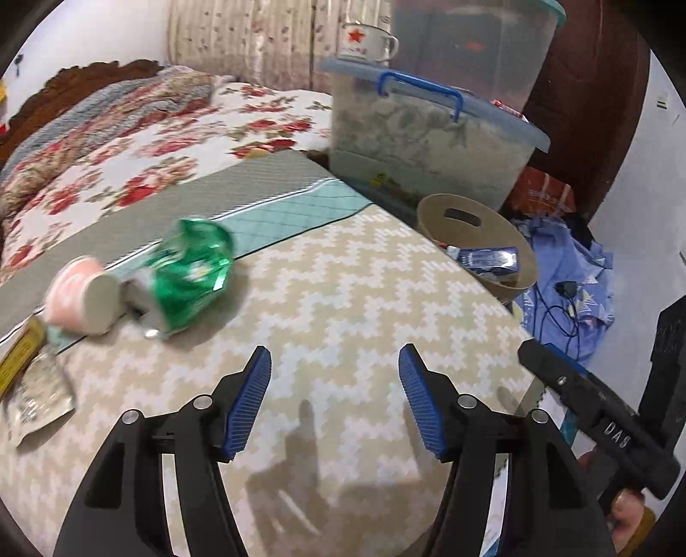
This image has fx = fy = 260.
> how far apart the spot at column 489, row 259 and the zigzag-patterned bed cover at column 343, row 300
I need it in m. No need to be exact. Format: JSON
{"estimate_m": 0.27}
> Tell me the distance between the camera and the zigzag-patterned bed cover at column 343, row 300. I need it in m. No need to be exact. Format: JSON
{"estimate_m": 0.23}
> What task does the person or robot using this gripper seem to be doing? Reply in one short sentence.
It seems to be picking up litter and putting it in a basket.
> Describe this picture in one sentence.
A black gripper with blue pads is held open over a beige zigzag-patterned surface with a crumpled green can, a paper cup and wrappers at the left, while a basket, clear storage boxes and floral bedding are seen behind.
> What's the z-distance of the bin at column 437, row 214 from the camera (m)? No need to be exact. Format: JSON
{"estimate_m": 0.42}
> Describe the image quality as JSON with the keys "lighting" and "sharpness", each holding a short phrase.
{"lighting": "bright enough indoors, with soft shadows on the patterned cloth", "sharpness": "slightly soft, with blur on the items at the left"}
